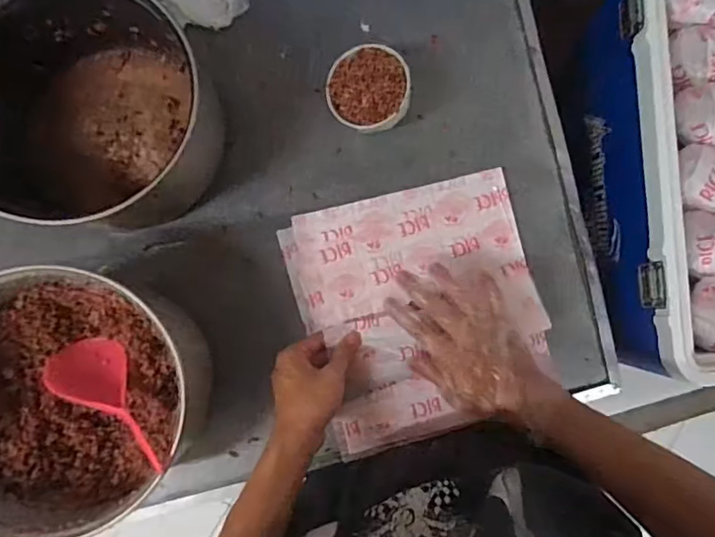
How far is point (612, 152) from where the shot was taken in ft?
2.16

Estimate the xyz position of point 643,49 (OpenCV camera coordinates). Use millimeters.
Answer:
(302, -233, 546)

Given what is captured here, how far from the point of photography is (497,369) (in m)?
0.53

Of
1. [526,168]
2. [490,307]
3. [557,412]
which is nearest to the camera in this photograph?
[557,412]

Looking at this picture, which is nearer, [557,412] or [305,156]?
[557,412]

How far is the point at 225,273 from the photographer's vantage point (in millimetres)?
648

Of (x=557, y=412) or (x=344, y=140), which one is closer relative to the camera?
(x=557, y=412)

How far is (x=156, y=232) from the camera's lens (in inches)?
25.08

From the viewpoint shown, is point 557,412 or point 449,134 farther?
point 449,134

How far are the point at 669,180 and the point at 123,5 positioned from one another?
59.4cm

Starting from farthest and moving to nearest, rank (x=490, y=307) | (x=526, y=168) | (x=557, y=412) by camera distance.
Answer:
(x=526, y=168) → (x=490, y=307) → (x=557, y=412)

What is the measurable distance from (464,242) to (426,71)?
0.667 ft

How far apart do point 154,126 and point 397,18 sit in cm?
30.2

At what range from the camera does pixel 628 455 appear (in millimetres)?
454

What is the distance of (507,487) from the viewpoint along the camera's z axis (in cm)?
37.7

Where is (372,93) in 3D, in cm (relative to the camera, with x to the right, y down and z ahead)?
(1.8, -18.4, 58.9)

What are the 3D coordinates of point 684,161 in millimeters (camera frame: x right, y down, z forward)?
(345, -114, 540)

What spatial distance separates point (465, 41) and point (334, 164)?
8.30 inches

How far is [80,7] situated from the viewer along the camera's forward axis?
0.61m

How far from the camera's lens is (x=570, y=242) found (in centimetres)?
62.0

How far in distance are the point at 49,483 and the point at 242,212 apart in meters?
0.32

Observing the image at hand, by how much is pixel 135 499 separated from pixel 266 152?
36.6 centimetres

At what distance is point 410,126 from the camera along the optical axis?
2.088 feet
